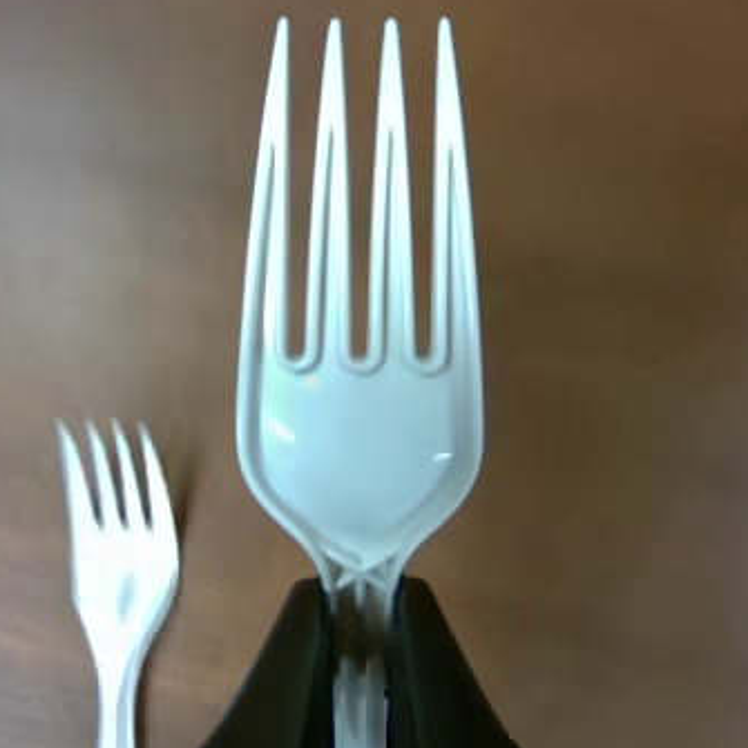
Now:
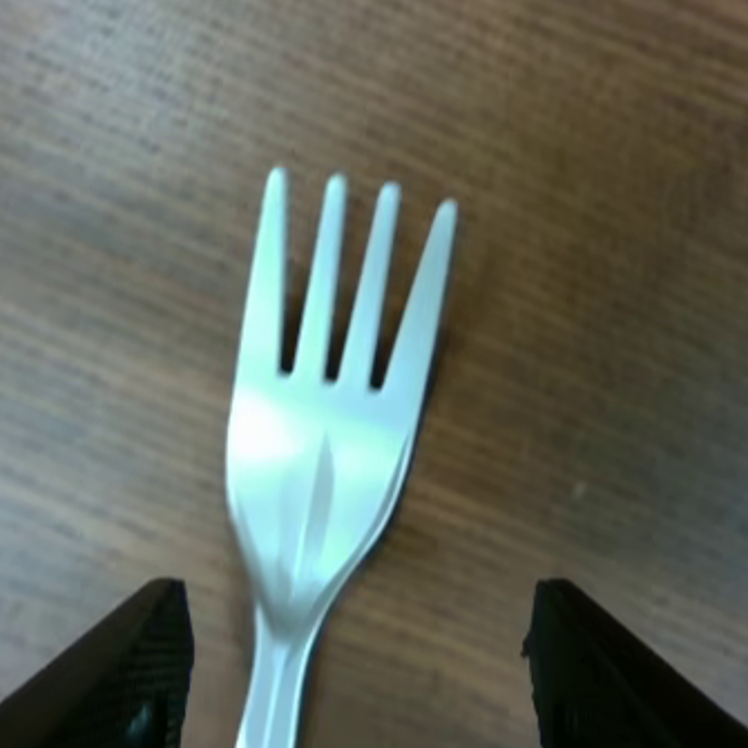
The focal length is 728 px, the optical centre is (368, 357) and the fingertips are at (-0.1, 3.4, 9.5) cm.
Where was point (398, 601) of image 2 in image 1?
[189, 660]
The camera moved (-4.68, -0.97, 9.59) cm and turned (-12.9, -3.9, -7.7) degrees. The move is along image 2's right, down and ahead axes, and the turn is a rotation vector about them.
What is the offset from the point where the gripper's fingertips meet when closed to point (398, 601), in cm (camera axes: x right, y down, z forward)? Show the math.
Match in image 1: (189, 660)
Lens distortion: small
With the camera's turn undone = (189, 660) rotated by (12.9, 3.9, 7.7) degrees = (224, 458)
Parallax in x = 224 - 398 = -174 px
Pixels from centre = 224 - 368 = -144 px
Depth = (focal length * move right - pixels from centre * move ahead) / parallax = (728 * (-4.68) - (-144) * 9.59) / (-174) = (-3407.04 - (-1380.96)) / (-174) = -2026.08 / (-174) = 11.6 cm
Right of the camera = (x - centre x) * depth / focal length = (398 - 368) * 11.6 / 728 = 0.5 cm
Down from the camera = (y - centre y) * depth / focal length = (601 - 357) * 11.6 / 728 = 3.9 cm
From the fingertips = (right, down, depth) - fingertips = (0.5, 3.9, 11.6) - (-0.1, 3.4, 9.5) = (0.6, 0.5, 2.1) cm
Between the fingers? no
